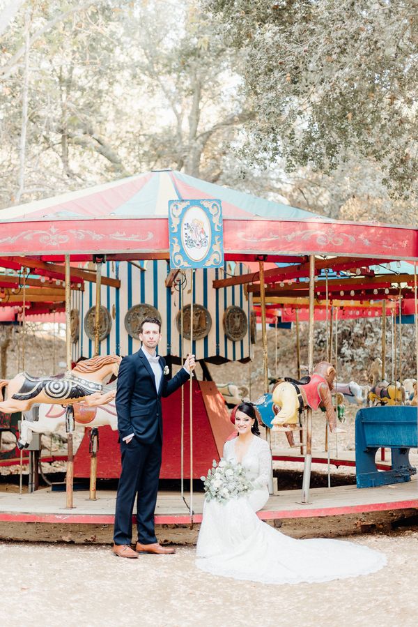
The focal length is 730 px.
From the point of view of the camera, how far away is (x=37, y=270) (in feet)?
33.0

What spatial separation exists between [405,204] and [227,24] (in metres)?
7.59

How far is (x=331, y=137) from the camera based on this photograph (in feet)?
47.1

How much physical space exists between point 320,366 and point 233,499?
5.99 feet

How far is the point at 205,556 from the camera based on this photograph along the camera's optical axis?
6.18m

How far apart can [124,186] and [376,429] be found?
436 cm

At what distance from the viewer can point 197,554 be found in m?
6.24

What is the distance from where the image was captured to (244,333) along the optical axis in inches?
392

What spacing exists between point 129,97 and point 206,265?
62.4ft

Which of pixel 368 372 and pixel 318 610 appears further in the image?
pixel 368 372

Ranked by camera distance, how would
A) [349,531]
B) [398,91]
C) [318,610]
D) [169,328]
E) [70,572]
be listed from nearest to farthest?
[318,610] < [70,572] < [349,531] < [169,328] < [398,91]

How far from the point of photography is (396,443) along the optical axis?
811cm

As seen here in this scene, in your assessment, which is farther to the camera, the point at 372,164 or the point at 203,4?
the point at 372,164

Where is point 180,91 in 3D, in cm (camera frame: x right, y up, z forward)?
(-95, 727, 2375)

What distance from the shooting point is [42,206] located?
8812 mm

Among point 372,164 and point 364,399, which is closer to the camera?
point 364,399

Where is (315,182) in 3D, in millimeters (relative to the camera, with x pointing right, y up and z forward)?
(3250, 3980, 22062)

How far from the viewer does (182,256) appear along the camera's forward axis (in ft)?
21.8

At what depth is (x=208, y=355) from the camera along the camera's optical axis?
9.63 metres

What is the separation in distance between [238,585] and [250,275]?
4406 mm

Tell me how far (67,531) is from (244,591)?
288 centimetres

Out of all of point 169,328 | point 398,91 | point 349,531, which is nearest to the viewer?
point 349,531

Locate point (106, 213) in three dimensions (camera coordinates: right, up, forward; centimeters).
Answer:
(-117, 114, 831)
